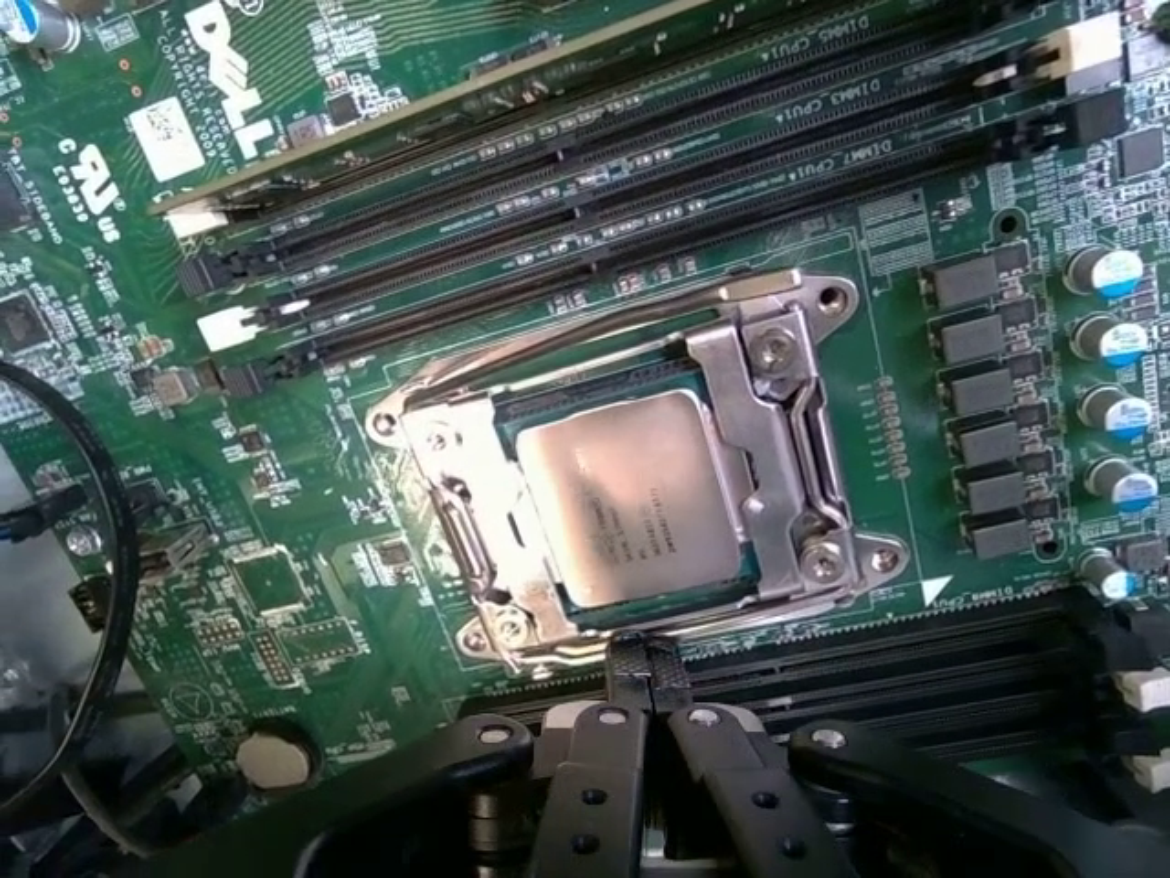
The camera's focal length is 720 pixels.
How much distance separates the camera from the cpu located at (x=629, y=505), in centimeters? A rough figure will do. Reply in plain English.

The estimated depth of the cpu located at (x=629, y=505) from the camera is 15 cm.

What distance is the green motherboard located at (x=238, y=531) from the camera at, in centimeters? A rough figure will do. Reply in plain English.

The z-distance from the camera to the green motherboard located at (x=238, y=531) is 17 cm.

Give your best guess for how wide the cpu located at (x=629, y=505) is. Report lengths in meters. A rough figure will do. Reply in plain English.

The estimated width of the cpu located at (x=629, y=505) is 0.04 m.

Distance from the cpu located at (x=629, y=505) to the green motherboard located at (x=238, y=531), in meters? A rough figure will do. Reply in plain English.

In the real scene, the green motherboard located at (x=238, y=531) and the cpu located at (x=629, y=505) are separated by 0.10 m, point to point.

